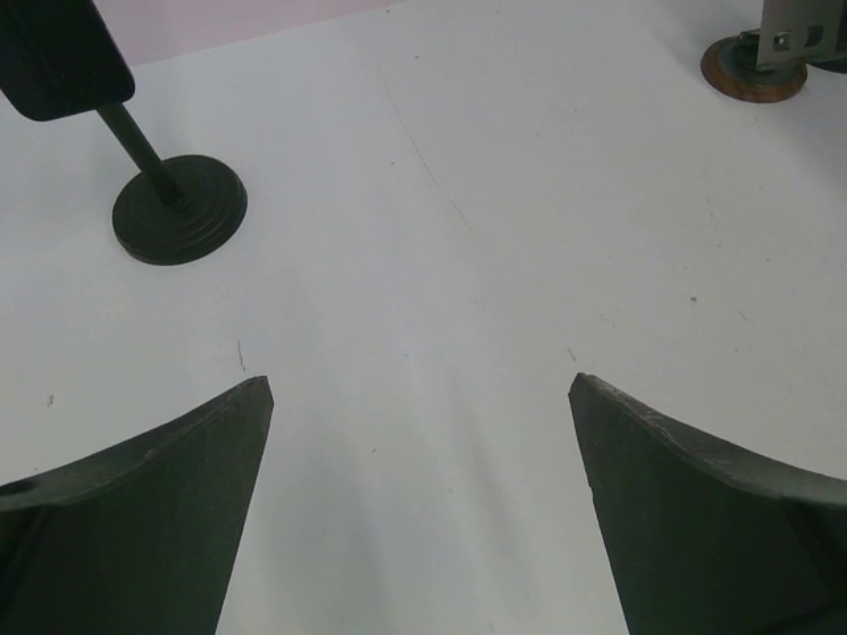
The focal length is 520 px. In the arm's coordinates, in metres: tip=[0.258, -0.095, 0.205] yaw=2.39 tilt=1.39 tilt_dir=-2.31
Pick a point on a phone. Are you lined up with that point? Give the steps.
Phone: pixel (60, 53)
Spot straight below the gripper: (446, 505)
Gap right in the image: about -0.214 m
Gap up in the image: about 0.226 m
Image right, in the arm's axes = (cos(yaw), sin(yaw)) = (cos(2.39), sin(2.39)) = (-0.731, 0.683)
Image up, in the arm's axes = (-sin(yaw), cos(yaw)) = (-0.683, -0.731)
Move = gap right * image right + gap up * image up = -0.214 * (-0.731, 0.683) + 0.226 * (-0.683, -0.731) = (0.002, -0.311) m
New position = tip + move = (0.258, -0.095) + (0.002, -0.311) = (0.260, -0.406) m
Length of the move = sqrt(0.002^2 + (-0.311)^2) = 0.311 m
Lined up (within 0.02 m)? 0.311 >= 0.02, so no
